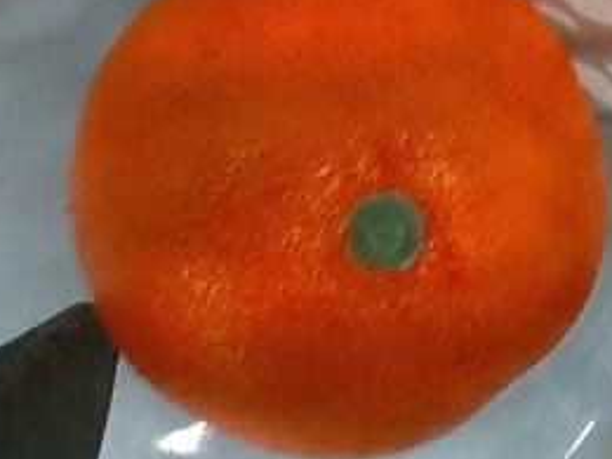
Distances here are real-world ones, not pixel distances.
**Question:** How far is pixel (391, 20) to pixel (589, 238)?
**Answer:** approx. 4.3 centimetres

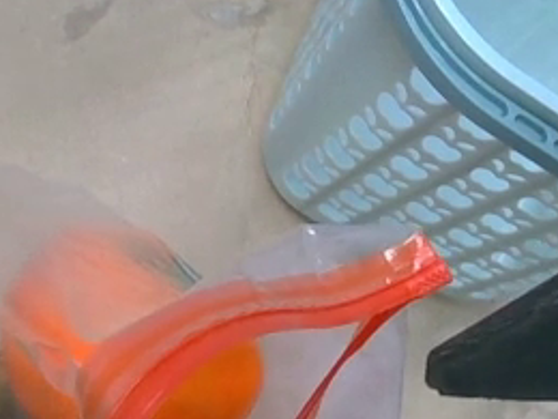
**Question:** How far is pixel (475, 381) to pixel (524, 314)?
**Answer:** approx. 2.2 centimetres

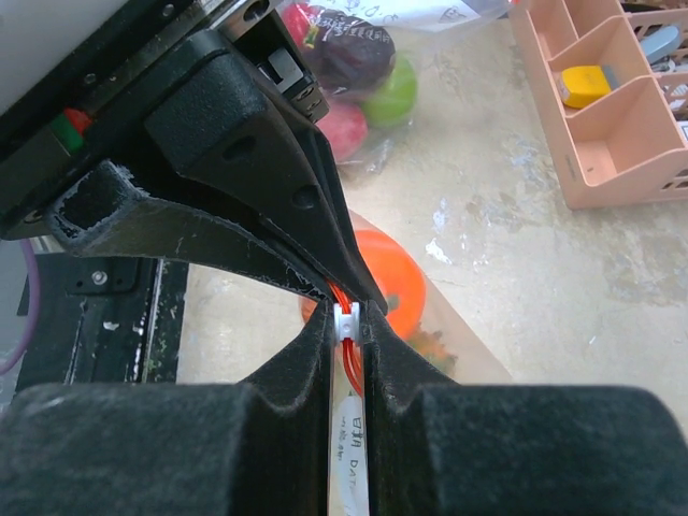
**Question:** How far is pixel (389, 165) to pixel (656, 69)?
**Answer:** approx. 29.5 centimetres

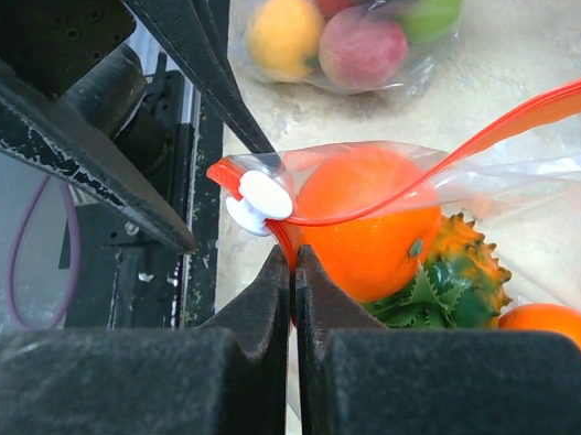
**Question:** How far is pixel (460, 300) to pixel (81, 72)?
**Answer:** approx. 19.1 centimetres

